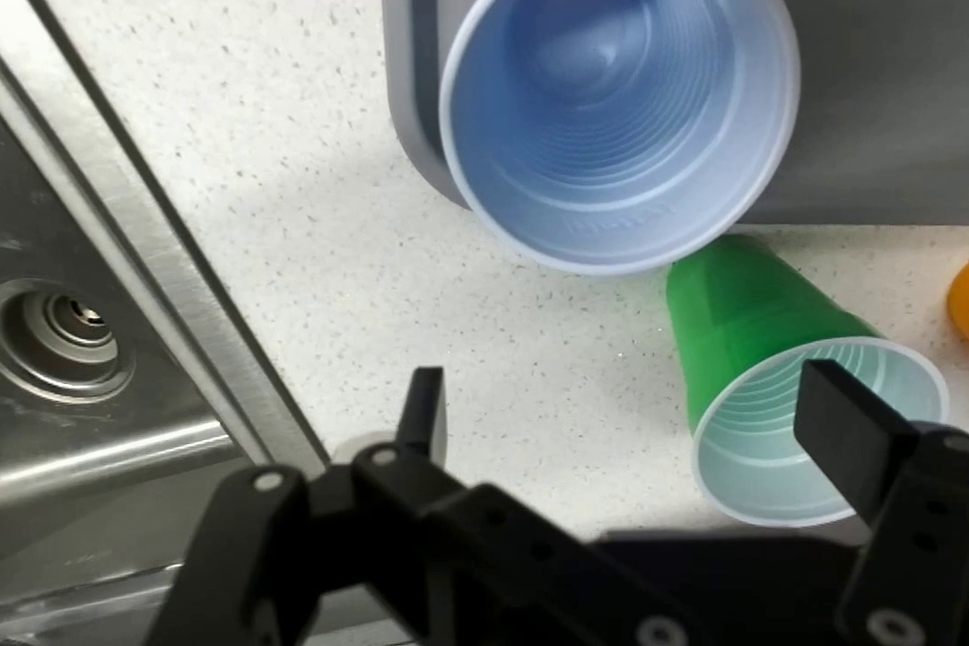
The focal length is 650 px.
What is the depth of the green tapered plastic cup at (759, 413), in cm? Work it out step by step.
Actual span ~ 8.7 cm
Endpoints: (704, 493), (836, 305)
Span in the image = sqrt((836 - 704)**2 + (493 - 305)**2) = 230 px
Distance = focal length * actual span / span in the image = 650 * 8.7 / 230 = 24.6 cm
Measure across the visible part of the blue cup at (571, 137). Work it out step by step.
Actual span ~ 9.1 cm
Endpoints: (442, 137), (790, 137)
Span in the image = 790 - 442 = 348 px
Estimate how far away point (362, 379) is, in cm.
36.8
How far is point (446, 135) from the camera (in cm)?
17.2
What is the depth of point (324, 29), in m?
0.270
